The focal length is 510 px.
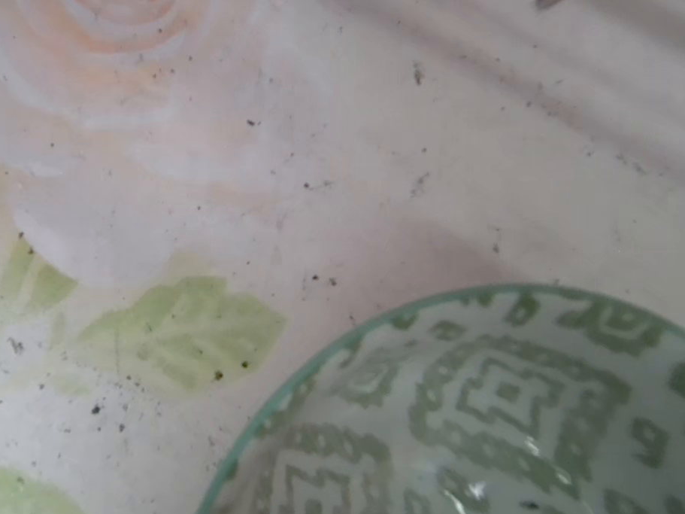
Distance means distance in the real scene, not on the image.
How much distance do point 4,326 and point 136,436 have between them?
0.144ft

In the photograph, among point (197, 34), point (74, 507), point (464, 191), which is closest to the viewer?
point (74, 507)

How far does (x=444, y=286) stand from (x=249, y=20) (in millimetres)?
89

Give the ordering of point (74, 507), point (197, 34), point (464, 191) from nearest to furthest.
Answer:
point (74, 507), point (197, 34), point (464, 191)

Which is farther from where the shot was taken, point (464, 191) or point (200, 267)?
point (464, 191)

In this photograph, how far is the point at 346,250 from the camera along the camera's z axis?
0.15 meters

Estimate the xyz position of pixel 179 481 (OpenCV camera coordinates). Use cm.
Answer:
(-4.2, 5.5, 12.2)

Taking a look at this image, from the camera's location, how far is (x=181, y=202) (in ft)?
0.43

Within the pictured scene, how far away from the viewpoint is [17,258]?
115mm

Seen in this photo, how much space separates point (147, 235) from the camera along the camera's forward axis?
12.8 centimetres

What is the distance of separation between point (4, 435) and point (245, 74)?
0.11 m

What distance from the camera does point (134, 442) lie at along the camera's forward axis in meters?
0.12

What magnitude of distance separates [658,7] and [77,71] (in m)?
0.17

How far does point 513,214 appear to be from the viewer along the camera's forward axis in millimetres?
165

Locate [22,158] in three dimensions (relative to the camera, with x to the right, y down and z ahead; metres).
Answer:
(-0.084, -0.025, 0.119)

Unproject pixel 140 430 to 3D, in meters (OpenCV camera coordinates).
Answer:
(-0.052, 0.043, 0.120)

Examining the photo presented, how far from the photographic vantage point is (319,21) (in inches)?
6.02

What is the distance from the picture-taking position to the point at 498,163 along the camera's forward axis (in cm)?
16.5

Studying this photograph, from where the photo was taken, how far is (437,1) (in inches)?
6.54

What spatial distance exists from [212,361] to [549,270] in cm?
9.9

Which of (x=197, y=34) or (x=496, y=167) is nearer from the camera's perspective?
(x=197, y=34)

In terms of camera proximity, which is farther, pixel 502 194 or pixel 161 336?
pixel 502 194

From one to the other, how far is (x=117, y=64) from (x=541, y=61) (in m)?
0.12
